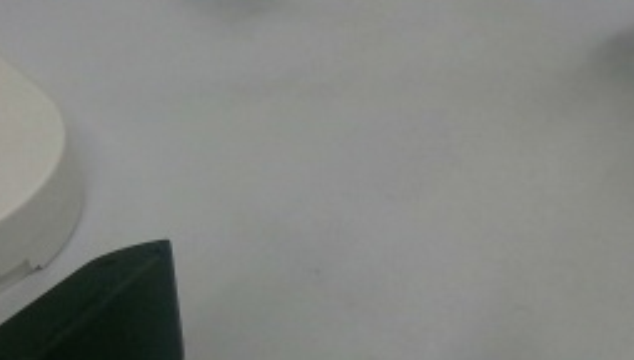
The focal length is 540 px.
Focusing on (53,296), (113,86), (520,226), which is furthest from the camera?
(113,86)

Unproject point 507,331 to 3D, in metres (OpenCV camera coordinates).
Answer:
(0.071, 0.056, 0.191)

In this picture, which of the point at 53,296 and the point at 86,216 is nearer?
the point at 53,296

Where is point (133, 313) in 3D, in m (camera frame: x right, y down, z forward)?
(-0.025, 0.018, 0.077)

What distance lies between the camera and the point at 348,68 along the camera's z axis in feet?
1.004

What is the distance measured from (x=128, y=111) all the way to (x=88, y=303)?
0.666ft

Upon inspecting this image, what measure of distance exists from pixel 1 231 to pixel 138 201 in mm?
59

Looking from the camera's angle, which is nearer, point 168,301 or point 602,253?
point 168,301

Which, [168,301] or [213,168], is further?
[213,168]

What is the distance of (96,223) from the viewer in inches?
8.35

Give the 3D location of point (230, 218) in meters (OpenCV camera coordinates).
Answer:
(-0.033, 0.016, 0.220)

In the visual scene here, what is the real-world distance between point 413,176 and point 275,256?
7.8cm

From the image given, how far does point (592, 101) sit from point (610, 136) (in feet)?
0.109

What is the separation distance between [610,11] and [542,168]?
222 mm

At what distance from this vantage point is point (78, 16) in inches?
12.25

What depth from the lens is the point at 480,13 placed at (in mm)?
374

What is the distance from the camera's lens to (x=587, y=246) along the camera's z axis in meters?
0.226

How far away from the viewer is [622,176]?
0.864ft

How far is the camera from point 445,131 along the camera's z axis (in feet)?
0.902

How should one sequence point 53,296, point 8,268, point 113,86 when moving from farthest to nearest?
1. point 113,86
2. point 8,268
3. point 53,296

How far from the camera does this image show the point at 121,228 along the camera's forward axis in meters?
0.212

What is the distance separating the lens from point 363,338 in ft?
0.608

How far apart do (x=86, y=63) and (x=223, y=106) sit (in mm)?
70
